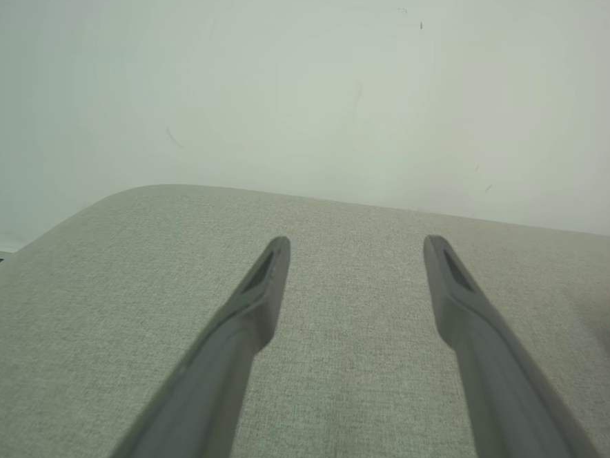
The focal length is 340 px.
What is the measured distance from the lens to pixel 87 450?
7.18 inches

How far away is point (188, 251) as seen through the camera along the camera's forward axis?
33.8cm

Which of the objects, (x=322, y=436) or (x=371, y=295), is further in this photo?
(x=371, y=295)

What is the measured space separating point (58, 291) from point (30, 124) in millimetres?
528

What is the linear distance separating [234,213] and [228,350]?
1.148 feet

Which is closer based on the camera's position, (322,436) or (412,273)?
(322,436)

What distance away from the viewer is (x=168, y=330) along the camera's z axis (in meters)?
0.252

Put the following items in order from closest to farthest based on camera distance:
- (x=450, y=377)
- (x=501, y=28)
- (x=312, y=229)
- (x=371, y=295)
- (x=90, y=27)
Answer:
(x=450, y=377) → (x=371, y=295) → (x=312, y=229) → (x=501, y=28) → (x=90, y=27)

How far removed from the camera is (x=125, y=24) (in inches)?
22.17

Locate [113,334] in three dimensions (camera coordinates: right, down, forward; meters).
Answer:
(-0.133, 0.074, 0.249)

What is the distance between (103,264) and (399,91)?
0.480 meters

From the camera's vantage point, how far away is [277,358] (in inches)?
9.10

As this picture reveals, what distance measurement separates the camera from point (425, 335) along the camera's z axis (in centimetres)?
24.4

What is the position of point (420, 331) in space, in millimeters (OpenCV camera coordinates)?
(90, 80, 247)

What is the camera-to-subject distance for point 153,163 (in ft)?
2.165

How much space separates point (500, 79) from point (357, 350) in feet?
1.702

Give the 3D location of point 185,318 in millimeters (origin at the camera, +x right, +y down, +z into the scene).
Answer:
(-88, 67, 261)

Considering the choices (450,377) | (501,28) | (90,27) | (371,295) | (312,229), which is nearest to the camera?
(450,377)

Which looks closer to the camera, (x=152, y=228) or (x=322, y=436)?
(x=322, y=436)

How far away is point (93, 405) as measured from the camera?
20.4cm

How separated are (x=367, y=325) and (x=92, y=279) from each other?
0.769 feet

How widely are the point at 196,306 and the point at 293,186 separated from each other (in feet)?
1.312

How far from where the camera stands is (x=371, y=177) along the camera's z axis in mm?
613
